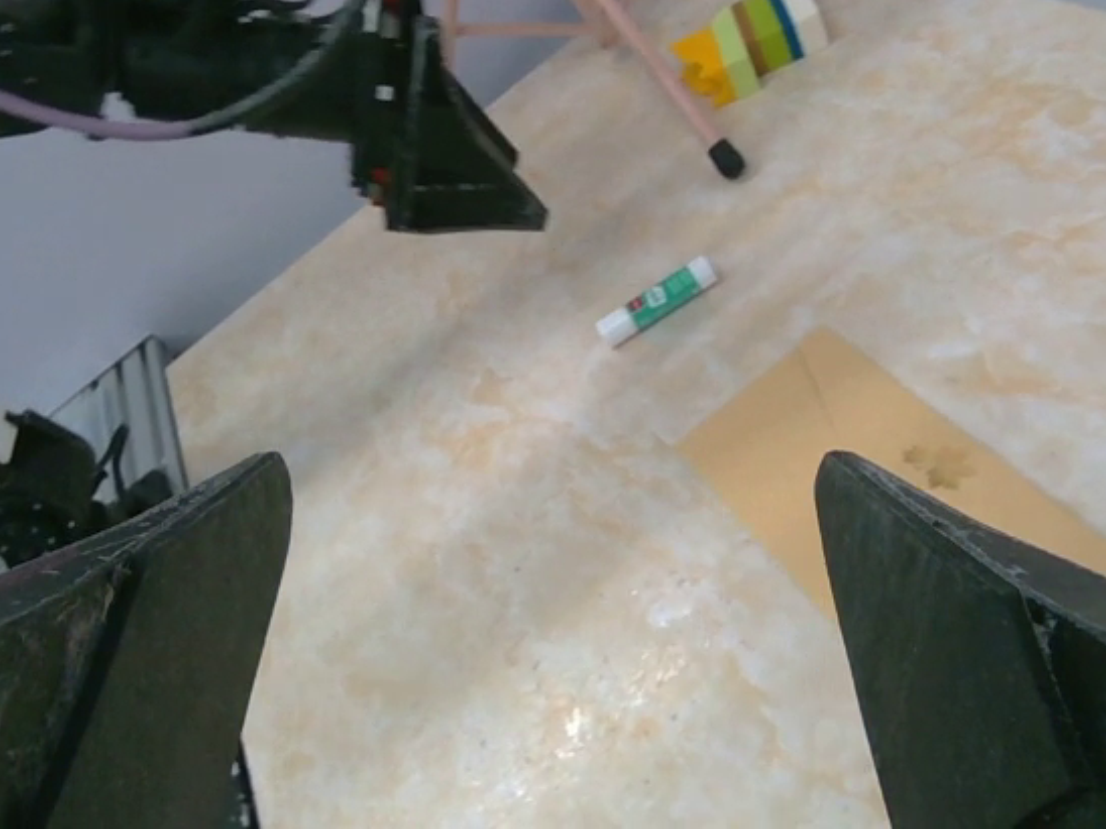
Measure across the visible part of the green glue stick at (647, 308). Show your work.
Physical span ~ 8.2 cm
Edge pixels: (601, 338), (710, 268)
Span in the image = sqrt((710 - 601)**2 + (338 - 268)**2) = 130 px
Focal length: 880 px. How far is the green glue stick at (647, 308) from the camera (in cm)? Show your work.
Depth = focal length * physical span / span in the image = 880 * 8.2 / 130 = 55.5 cm
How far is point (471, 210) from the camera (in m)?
0.443
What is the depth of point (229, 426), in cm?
72.2
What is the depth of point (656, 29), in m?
0.794
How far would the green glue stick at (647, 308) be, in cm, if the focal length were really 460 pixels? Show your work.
Depth = focal length * physical span / span in the image = 460 * 8.2 / 130 = 29.0 cm
